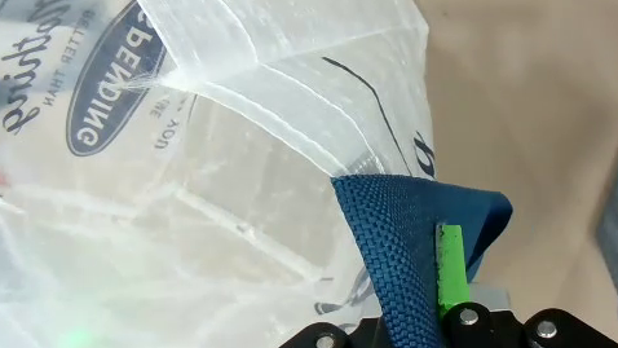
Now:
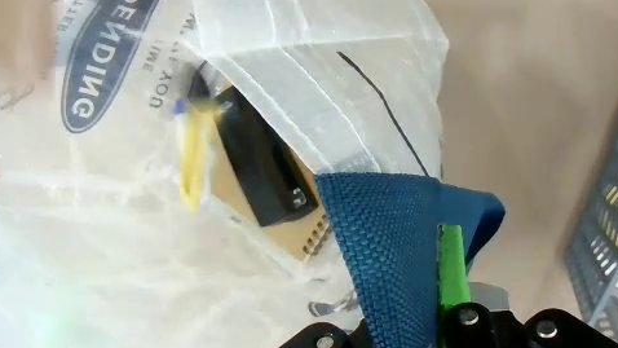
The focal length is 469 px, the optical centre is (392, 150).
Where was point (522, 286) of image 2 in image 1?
[555, 267]
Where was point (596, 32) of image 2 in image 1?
[614, 10]
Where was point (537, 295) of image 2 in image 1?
[570, 276]
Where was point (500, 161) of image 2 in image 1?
[527, 142]
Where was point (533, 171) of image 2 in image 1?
[560, 151]
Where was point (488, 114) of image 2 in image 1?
[512, 97]
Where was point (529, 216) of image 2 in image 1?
[558, 197]
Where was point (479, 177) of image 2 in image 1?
[506, 160]
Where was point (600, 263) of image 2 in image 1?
out of view
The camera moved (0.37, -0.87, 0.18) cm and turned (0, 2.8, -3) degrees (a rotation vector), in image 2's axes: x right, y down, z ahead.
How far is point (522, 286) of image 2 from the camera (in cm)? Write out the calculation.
In image 1: (555, 267)
Lens distortion: too large to triangulate
Depth by eye ≈ 35.0 cm
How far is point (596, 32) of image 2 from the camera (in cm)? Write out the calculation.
In image 1: (614, 10)
Lens distortion: too large to triangulate
Depth by eye ≈ 32.5 cm
